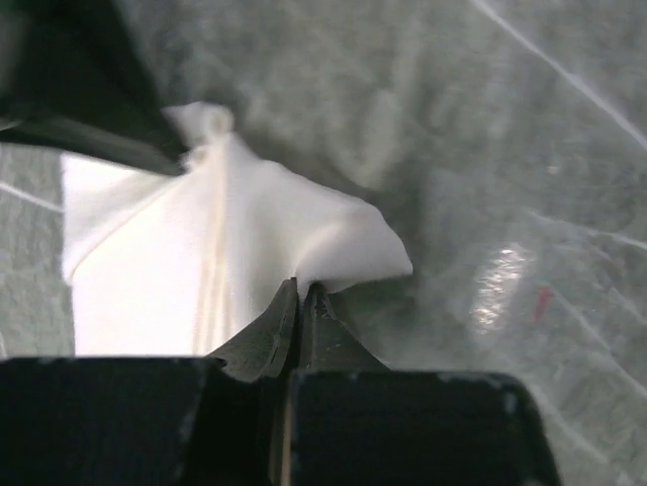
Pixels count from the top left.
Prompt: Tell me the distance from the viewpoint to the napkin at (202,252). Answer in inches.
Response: About 6.4 in.

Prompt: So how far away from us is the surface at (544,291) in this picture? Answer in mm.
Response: It's about 141 mm away.

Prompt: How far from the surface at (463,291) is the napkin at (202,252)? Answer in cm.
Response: Straight line: 10.4 cm.

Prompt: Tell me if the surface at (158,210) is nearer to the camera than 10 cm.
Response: no

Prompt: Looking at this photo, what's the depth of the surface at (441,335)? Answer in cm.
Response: It's about 15.4 cm away.

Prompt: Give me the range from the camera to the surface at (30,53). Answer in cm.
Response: It's about 8.2 cm away.

